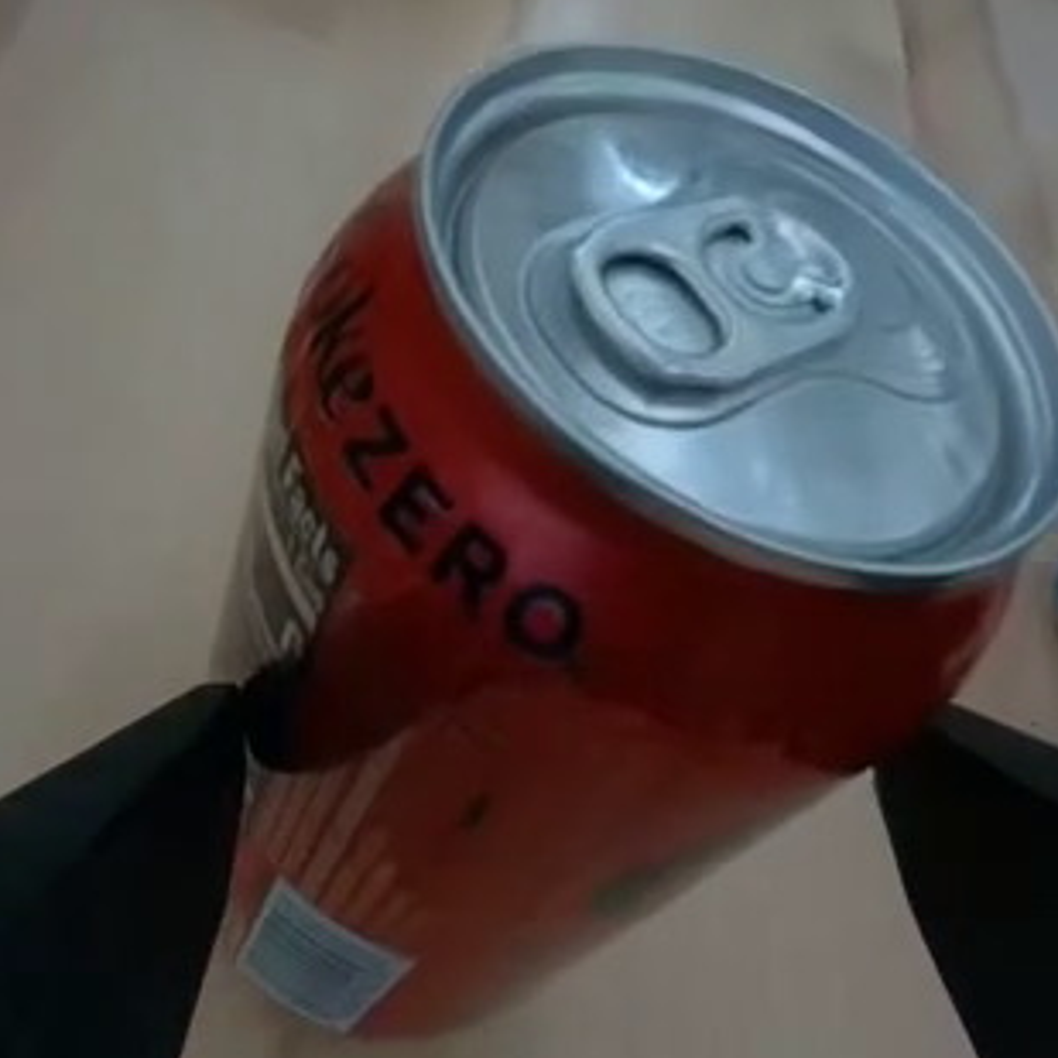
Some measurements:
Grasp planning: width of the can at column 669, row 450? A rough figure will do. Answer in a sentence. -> The physical width of the can at column 669, row 450 comes out to 5 cm.
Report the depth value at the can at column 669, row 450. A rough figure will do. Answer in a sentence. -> Along the camera's viewing axis, the can at column 669, row 450 is 8 cm out.
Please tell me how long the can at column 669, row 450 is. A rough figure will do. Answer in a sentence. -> At its longest, the can at column 669, row 450 measures roughly 10 cm.
